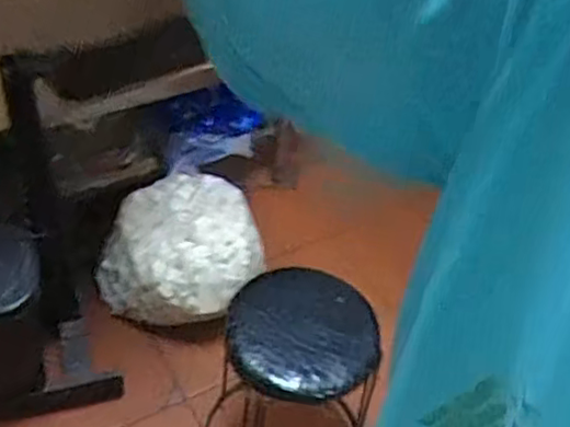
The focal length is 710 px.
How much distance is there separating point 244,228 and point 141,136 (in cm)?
35.0

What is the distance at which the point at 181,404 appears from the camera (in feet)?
5.51

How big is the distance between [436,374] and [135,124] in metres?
1.52

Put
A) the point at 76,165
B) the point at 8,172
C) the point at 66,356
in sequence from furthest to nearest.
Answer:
the point at 76,165 > the point at 66,356 > the point at 8,172

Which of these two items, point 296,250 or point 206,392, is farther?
point 296,250

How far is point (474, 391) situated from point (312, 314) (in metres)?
1.01

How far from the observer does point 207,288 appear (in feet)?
5.45

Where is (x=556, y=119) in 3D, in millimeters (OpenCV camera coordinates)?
(93, -32, 242)

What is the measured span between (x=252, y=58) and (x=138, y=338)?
58.06 inches

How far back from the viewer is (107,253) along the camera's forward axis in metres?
1.77

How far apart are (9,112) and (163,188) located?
0.52 metres

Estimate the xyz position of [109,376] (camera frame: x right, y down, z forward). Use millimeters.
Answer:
(-405, 374, 1647)

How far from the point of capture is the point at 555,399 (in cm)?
25.0

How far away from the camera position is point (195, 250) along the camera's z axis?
5.514 ft

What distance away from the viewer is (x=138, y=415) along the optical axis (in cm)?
164.9

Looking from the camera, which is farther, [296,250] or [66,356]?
[296,250]

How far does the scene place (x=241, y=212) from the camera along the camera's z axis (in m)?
1.79

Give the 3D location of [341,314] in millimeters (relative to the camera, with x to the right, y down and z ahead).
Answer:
(106, 190, 1337)

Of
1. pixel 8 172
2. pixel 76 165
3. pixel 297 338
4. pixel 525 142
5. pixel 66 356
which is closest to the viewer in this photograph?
pixel 525 142

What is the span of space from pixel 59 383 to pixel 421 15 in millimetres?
1505

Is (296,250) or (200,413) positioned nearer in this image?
(200,413)

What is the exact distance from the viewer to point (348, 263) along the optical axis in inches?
79.73

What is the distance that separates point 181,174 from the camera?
1.84 meters
